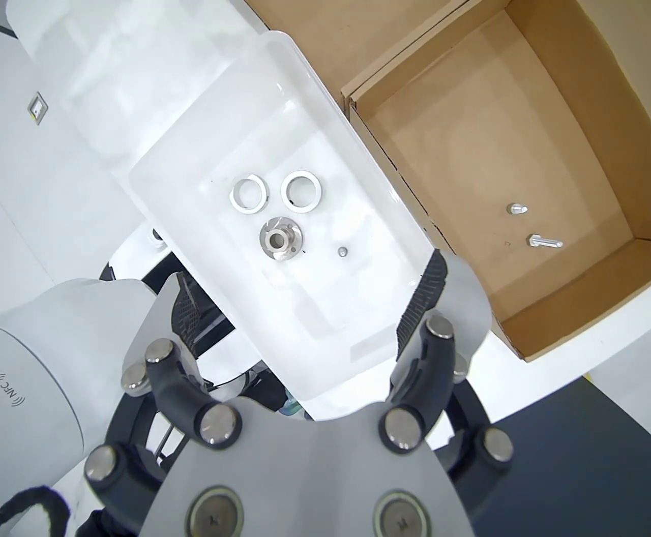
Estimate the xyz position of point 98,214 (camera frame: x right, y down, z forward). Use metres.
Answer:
(-0.989, -0.200, 1.100)

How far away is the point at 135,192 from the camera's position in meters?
0.229

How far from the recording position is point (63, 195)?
44.18 inches

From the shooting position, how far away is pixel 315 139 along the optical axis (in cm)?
28.7

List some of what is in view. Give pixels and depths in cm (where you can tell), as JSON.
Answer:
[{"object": "tiny pin", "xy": [343, 250], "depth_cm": 31.1}, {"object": "round flanged hub", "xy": [280, 240], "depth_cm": 30.6}, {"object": "clear plastic tray", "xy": [168, 168]}]

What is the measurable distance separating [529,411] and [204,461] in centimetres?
52.4

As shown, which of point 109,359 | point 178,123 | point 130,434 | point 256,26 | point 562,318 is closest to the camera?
point 130,434

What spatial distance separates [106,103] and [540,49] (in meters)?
0.528

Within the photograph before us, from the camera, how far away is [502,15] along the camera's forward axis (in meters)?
0.228

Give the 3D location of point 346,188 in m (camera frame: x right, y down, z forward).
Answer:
(0.039, -0.084, 0.295)

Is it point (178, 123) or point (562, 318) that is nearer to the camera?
point (178, 123)

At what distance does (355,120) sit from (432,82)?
111 millimetres

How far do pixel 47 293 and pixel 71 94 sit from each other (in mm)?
283

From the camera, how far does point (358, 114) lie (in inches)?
9.61

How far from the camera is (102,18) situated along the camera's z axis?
29.3 cm

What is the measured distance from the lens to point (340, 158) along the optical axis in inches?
11.34

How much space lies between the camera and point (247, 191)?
30.9 centimetres

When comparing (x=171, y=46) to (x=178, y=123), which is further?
(x=171, y=46)
